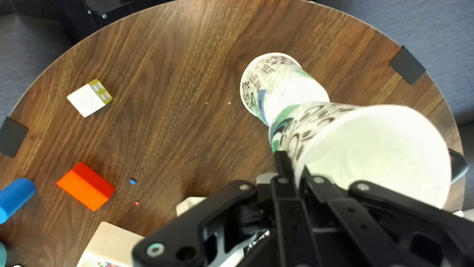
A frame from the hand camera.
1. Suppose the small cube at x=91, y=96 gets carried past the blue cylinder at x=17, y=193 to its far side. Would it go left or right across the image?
Left.
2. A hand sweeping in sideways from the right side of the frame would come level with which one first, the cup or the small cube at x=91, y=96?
The cup.
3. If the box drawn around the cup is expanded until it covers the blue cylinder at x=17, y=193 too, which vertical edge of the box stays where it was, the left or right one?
Right.
